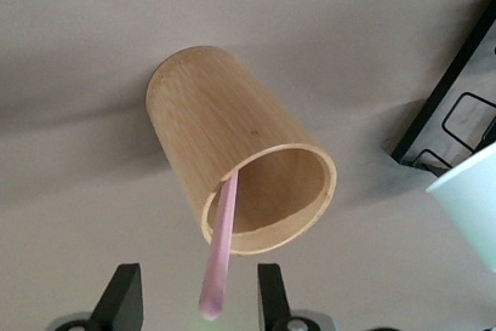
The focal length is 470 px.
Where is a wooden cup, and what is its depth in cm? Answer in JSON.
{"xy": [221, 125], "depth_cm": 25.8}
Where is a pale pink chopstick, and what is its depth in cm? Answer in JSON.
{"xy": [216, 277], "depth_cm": 16.2}
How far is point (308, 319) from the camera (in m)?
0.118
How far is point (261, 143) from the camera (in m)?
0.238
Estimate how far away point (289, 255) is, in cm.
51.3
